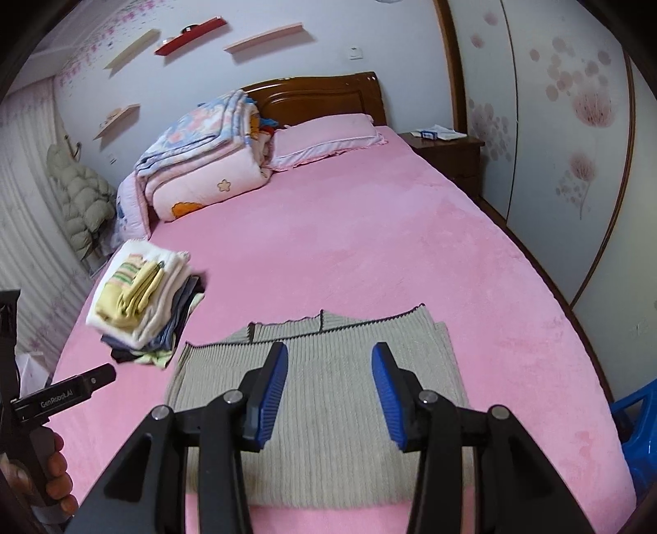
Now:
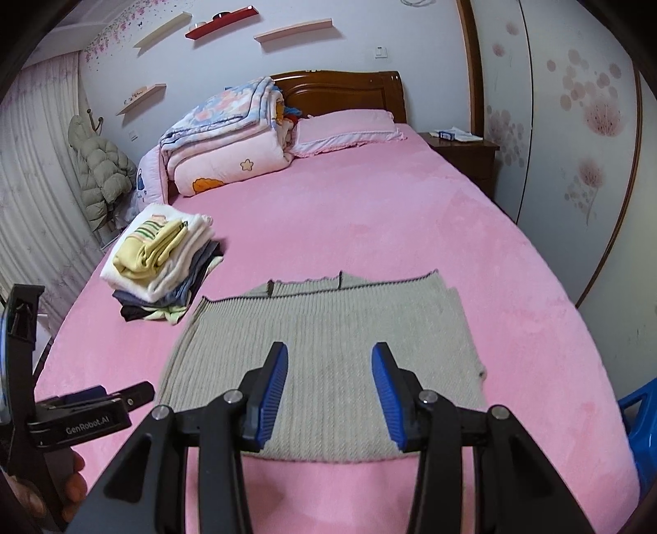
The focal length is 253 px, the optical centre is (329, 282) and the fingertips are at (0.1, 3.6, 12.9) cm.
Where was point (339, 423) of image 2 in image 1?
[326, 477]
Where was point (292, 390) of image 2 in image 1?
[279, 444]
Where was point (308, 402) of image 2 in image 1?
[295, 458]
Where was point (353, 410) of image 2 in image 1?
[339, 464]
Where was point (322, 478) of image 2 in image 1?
[315, 525]
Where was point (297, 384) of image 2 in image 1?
[283, 439]
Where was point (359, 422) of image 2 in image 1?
[345, 475]
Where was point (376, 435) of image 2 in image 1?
[362, 488]
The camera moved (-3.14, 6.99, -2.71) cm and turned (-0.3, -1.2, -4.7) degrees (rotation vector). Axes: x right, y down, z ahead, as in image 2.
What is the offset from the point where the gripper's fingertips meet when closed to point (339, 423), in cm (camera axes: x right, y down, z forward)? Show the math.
Match in image 1: (326, 477)
Lens distortion: too large to triangulate
Depth: about 29.0 cm
Right of the camera: about 1.4 cm
Down from the camera: about 18.2 cm
From the fingertips = (right, down, depth) - fingertips = (1.4, 18.2, 29.0) - (0.1, 3.6, 12.9) = (1.3, 14.6, 16.1) cm
If I closed now, would that point be between the fingertips? no
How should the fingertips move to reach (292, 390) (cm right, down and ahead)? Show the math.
Match in image 1: (279, 444)
Lens distortion: too large to triangulate
Depth: about 33.7 cm
Right of the camera: about -5.2 cm
Down from the camera: about 15.5 cm
From the fingertips = (right, down, depth) - fingertips = (-5.2, 15.5, 33.7) - (0.1, 3.6, 12.9) = (-5.3, 11.9, 20.8) cm
If I closed now, would that point be between the fingertips? no
